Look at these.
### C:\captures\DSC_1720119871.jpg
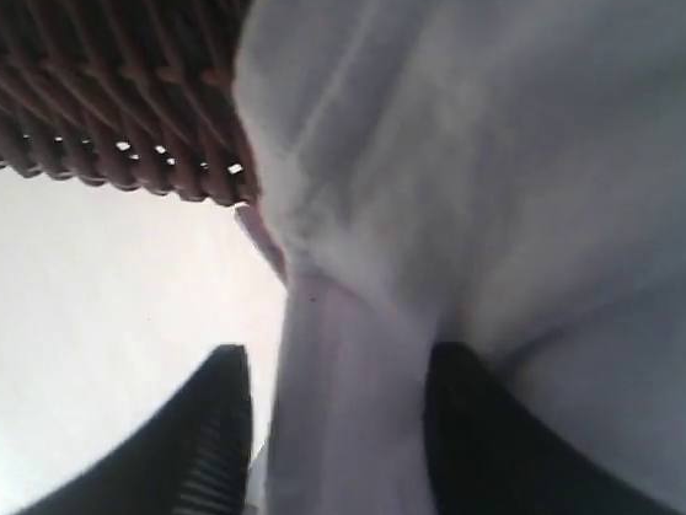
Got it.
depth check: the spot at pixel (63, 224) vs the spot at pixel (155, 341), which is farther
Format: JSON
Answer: {"value": "spot at pixel (155, 341)"}
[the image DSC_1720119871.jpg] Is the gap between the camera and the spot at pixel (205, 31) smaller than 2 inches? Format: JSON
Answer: {"value": false}
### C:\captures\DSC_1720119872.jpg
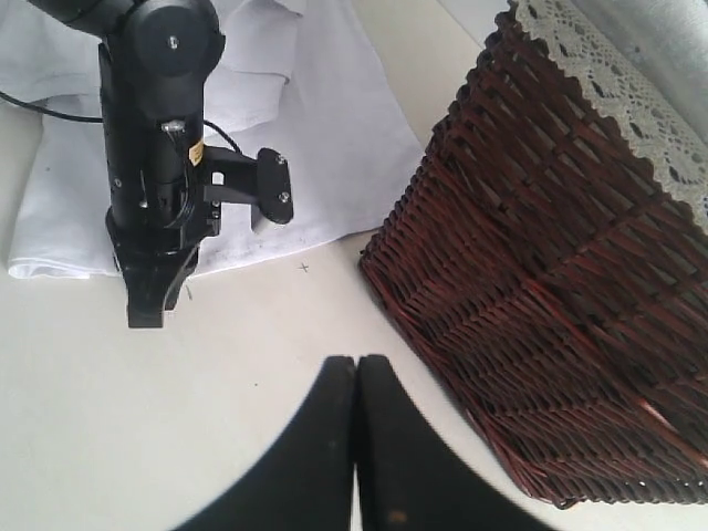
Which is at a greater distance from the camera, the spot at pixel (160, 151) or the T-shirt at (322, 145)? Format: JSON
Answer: {"value": "T-shirt at (322, 145)"}
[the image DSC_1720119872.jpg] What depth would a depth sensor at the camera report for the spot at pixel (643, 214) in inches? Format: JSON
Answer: {"value_in": 9.8}
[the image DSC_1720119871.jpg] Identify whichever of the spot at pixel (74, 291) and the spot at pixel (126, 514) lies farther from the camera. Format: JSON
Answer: {"value": "spot at pixel (74, 291)"}
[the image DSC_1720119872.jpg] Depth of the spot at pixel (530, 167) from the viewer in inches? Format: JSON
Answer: {"value_in": 11.5}
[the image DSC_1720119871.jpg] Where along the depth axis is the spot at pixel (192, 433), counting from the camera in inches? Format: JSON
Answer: {"value_in": 3.3}
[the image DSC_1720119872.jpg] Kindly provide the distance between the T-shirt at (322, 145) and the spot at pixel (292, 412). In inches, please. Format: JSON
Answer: {"value_in": 10.6}
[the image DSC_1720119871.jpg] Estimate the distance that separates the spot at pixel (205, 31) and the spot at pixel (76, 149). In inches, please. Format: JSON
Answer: {"value_in": 2.3}
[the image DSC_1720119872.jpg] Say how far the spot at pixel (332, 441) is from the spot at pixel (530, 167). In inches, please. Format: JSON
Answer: {"value_in": 9.5}
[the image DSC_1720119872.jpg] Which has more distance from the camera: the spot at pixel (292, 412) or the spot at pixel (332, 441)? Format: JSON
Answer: {"value": "spot at pixel (292, 412)"}
